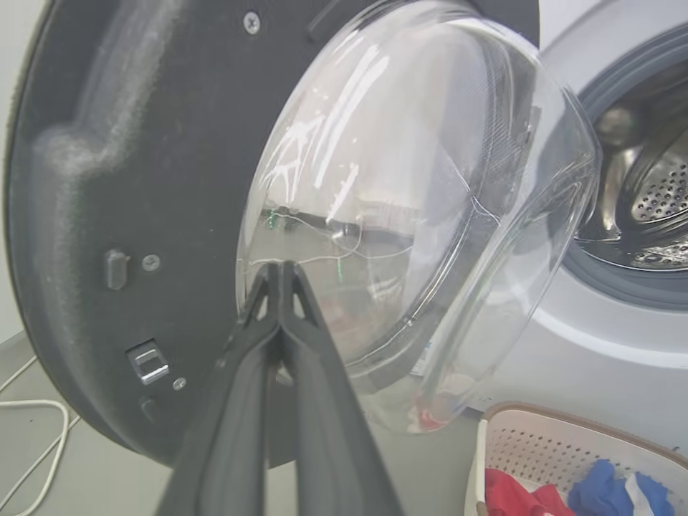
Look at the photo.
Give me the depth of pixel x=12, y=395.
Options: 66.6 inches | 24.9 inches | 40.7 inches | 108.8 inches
24.9 inches
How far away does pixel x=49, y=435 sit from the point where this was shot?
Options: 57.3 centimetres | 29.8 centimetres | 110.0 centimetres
57.3 centimetres
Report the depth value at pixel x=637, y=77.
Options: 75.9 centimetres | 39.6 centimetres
39.6 centimetres
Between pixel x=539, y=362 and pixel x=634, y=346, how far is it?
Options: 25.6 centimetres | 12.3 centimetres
12.3 centimetres
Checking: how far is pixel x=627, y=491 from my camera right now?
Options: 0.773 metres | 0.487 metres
0.487 metres
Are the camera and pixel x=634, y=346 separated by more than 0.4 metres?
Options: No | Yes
Yes
